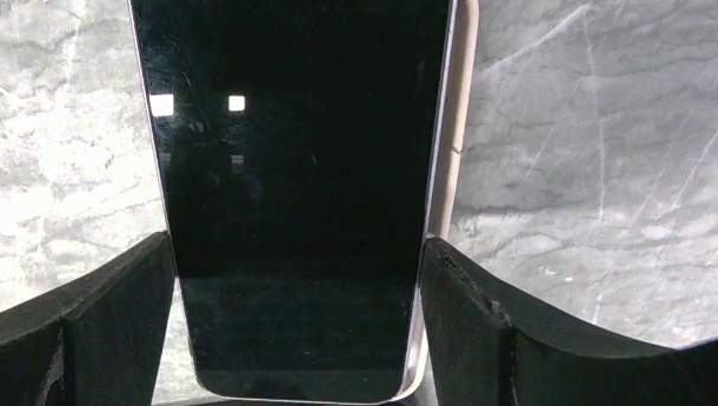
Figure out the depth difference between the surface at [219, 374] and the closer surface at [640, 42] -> Around 2.4 cm deeper.
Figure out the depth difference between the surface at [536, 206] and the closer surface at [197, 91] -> Around 5.2 cm deeper.
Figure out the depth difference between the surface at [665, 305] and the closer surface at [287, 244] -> Around 5.1 cm deeper.
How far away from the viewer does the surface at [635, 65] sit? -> The camera is 14.6 cm from the surface at [635, 65].
